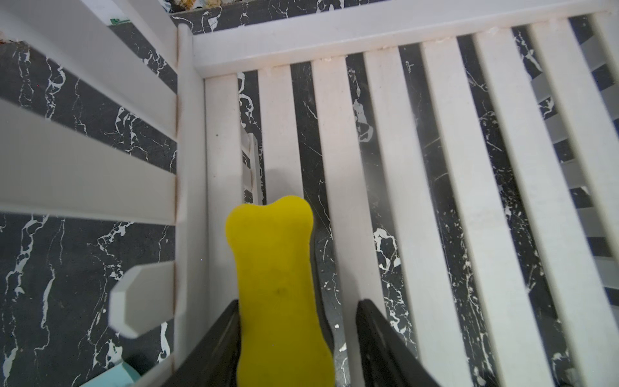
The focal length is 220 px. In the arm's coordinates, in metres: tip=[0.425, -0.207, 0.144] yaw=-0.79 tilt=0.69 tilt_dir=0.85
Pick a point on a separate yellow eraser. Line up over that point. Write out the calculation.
Separate yellow eraser: at (287, 356)
Going straight down, the gripper lands at: (303, 311)
Gap right in the image ≈ -0.006 m
Gap up in the image ≈ -0.010 m
Image right, in the arm's axes = (cos(yaw), sin(yaw)) = (cos(-0.79), sin(-0.79)) = (0.704, -0.710)
Image up, in the arm's axes = (-sin(yaw), cos(yaw)) = (0.710, 0.704)
Move = gap right * image right + gap up * image up = -0.006 * (0.704, -0.710) + (-0.010) * (0.710, 0.704) = (-0.011, -0.003) m
Goal = tip + move = (0.425, -0.207) + (-0.011, -0.003) = (0.414, -0.210) m
Length of the move = sqrt((-0.011)^2 + (-0.003)^2) = 0.011 m
Lined up already (within 0.02 m)? 0.011 < 0.02, so yes
